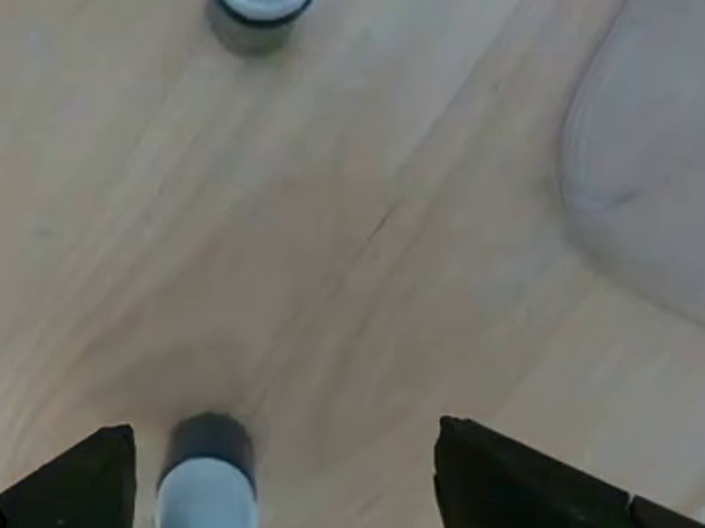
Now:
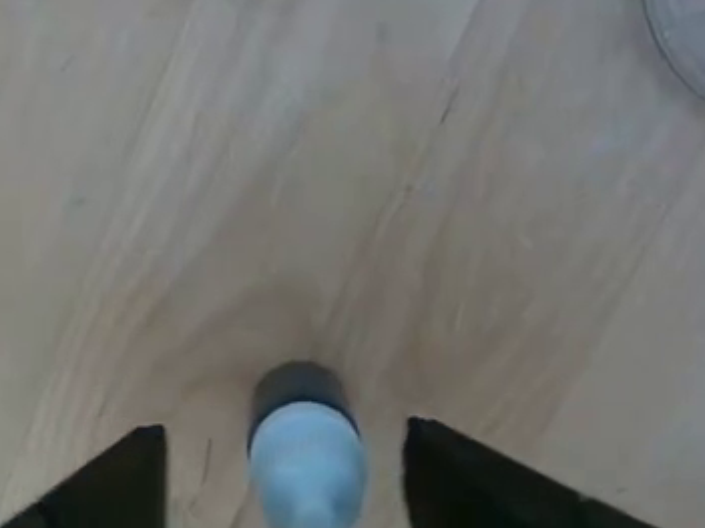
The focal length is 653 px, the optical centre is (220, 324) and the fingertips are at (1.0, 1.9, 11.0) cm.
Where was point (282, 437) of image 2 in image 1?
[187, 487]
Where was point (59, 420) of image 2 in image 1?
out of view
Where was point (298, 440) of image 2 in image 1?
[199, 492]
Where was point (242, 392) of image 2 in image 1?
[162, 430]
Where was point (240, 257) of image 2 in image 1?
[183, 309]
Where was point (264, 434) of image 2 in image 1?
[172, 480]
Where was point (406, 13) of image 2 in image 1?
[367, 127]
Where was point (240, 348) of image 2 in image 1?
[169, 388]
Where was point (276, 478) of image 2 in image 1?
[176, 524]
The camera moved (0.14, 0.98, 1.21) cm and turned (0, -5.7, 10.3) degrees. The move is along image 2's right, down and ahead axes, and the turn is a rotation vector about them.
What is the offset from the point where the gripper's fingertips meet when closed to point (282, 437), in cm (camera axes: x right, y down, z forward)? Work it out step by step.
In image 1: (187, 487)
Lens distortion: small
Without the rotation = (187, 487) rotated by (0, 5.7, -10.3) degrees = (281, 485)
Parallax in y = 485 − 437 = 48 px
Pixels from centre = 485 − 324 = 161 px
Depth = (focal length × move down − pixels from centre × move ahead) / parallax = (653 × 0.98 − 161 × 1.21) / 48 = (639.94 − 194.81) / 48 = 445.13 / 48 = 9.3 cm
Right of the camera = (x − centre x) × depth / focal length = (282 − 220) × 9.3 / 653 = 0.9 cm
Down from the camera = (y − centre y) × depth / focal length = (437 − 324) × 9.3 / 653 = 1.6 cm
Offset = (right, down, depth) − fingertips = (0.9, 1.6, 9.3) − (1.0, 1.9, 11.0) = (-0.1, -0.3, -1.7) cm
Between the fingers? yes
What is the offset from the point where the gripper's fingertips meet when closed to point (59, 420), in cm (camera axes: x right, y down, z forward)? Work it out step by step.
In image 1: out of view, so can't triangulate
Depth by eye ≈ 13.0 cm
Right of the camera = (x − centre x) × depth / focal length = (59 − 220) × 13.0 / 653 = -3.2 cm
Down from the camera = (y − centre y) × depth / focal length = (420 − 324) × 13.0 / 653 = 1.9 cm
Offset = (right, down, depth) − fingertips = (-3.2, 1.9, 13.0) − (1.0, 1.9, 11.0) = (-4.2, 0.0, 2.0) cm
Between the fingers? no
